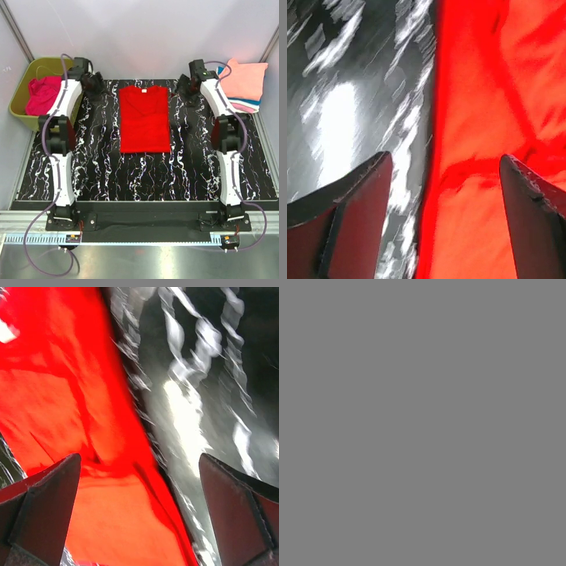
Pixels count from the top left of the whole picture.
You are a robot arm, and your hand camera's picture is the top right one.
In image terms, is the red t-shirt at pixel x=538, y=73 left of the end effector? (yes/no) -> no
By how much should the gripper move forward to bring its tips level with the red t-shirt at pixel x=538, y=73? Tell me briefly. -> That'd be 14.1 centimeters.
